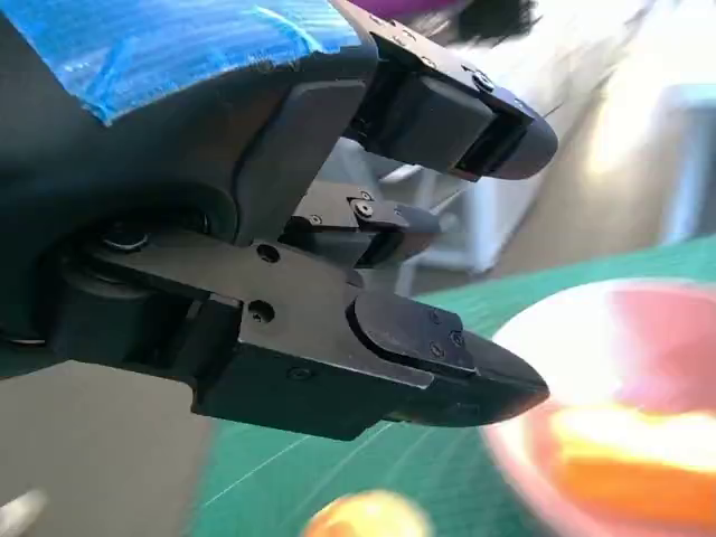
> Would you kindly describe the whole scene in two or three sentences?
A black, multi-fingered robotic hand with blue tape on it fills the left and centre of the view, over a green surface. To the right is a blurry pink bowl with an orange item inside, and a rounded orange-yellow object is partly visible at the bottom edge. The background is bright and out of focus.
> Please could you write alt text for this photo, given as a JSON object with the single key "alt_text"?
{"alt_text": "A black robotic hand with blue tape on it, above a green surface with a blurry pink bowl holding an orange object."}
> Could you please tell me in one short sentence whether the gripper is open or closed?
The gripper looks open, with its fingers spread apart.
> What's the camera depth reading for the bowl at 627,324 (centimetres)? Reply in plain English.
Maybe 29.9 cm.
